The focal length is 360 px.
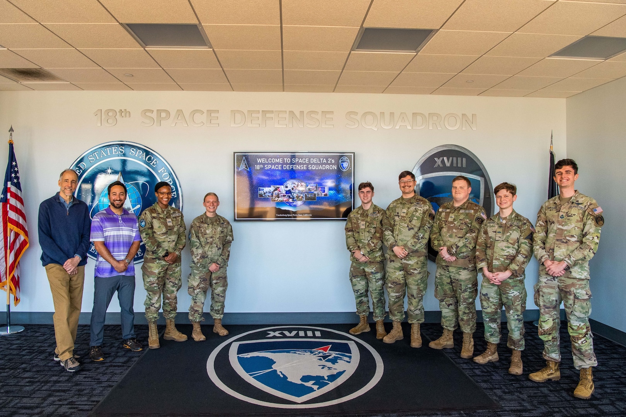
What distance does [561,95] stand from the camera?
4781mm

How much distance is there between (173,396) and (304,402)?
1.06 meters

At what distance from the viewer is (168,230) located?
3979 mm

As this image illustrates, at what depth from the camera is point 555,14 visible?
276cm

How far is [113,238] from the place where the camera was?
3670 mm

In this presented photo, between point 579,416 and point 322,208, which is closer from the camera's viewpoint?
point 579,416

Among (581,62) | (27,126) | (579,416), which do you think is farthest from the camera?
(27,126)

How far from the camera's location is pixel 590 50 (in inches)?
136

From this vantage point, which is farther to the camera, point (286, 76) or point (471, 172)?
point (471, 172)

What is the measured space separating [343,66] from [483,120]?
2.29 meters

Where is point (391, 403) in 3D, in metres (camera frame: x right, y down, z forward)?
(0.62, 1.53, 2.79)

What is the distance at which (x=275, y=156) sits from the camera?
4.64 metres

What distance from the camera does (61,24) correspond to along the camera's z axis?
295 centimetres

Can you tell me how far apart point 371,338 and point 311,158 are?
234 cm

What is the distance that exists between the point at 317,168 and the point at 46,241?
302 cm

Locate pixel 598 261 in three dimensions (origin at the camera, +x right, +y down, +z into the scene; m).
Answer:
(3.51, 0.65, 4.38)

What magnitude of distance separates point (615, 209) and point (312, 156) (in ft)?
12.0

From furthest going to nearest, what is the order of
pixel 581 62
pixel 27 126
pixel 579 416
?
pixel 27 126 > pixel 581 62 > pixel 579 416

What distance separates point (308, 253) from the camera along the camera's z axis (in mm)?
4734

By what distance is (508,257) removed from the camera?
131 inches

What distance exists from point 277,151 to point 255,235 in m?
1.14

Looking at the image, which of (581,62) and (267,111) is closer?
(581,62)

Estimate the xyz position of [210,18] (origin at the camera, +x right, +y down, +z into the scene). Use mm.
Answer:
(-824, -1522, 2850)
